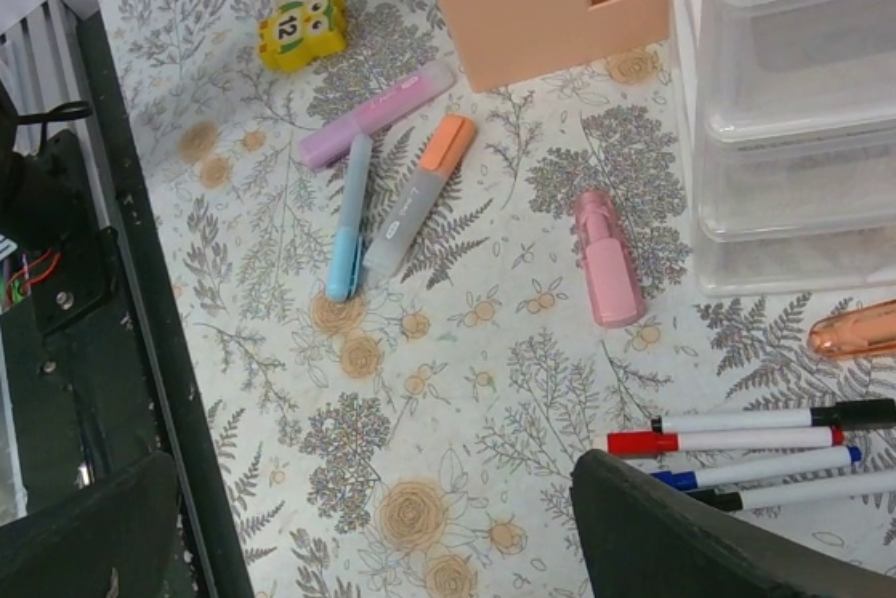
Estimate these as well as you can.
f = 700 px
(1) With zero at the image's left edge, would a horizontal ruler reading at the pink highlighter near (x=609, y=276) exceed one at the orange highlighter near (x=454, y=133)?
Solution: Yes.
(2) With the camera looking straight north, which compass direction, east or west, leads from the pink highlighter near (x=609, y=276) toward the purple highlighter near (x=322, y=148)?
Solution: West.
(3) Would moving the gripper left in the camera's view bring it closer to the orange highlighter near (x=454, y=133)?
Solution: No.
